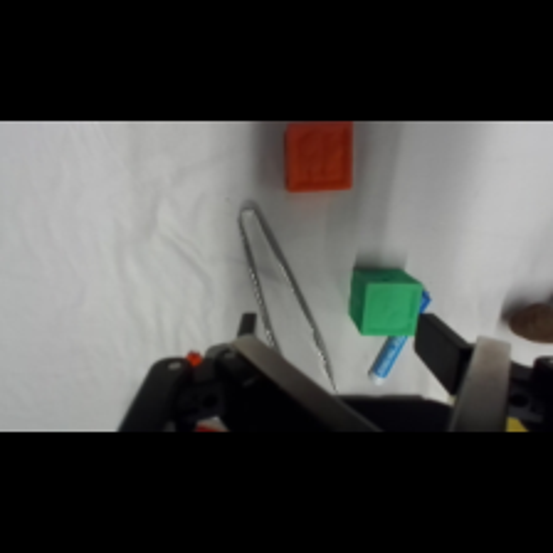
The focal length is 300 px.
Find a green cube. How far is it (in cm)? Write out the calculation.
Location: (383, 302)
Edges: (351, 302), (420, 302)
Size in pixels = 420 - 351 = 69 px
True size: about 6.6 cm
Depth = focal length * true size / size in pixels = 300 * 6.6 / 69 = 28.7 cm
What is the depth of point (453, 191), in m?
0.311
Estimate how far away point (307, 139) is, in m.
0.250
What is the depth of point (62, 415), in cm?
38.0
